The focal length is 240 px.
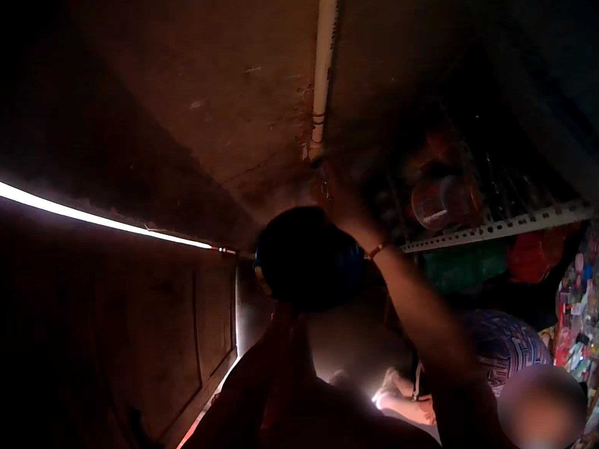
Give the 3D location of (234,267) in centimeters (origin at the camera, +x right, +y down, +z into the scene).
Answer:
(-36.4, 23.7, 127.3)

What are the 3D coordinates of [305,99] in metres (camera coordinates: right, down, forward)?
(0.007, -0.194, 0.330)

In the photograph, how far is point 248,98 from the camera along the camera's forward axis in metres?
0.291

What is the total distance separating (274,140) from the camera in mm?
433

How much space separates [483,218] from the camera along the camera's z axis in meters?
0.309

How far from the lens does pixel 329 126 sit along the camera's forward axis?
0.428 metres

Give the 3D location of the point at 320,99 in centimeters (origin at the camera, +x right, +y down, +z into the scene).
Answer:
(2.7, -18.4, 31.3)

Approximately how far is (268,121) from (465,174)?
0.353 m

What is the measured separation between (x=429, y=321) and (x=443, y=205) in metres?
0.295

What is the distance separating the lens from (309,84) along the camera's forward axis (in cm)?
29.4

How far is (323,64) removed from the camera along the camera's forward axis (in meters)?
0.239

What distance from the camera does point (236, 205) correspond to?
0.705 metres

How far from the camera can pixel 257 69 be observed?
0.790 ft

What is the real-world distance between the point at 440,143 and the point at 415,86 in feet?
0.432

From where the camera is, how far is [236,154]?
435 millimetres

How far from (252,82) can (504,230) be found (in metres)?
0.428
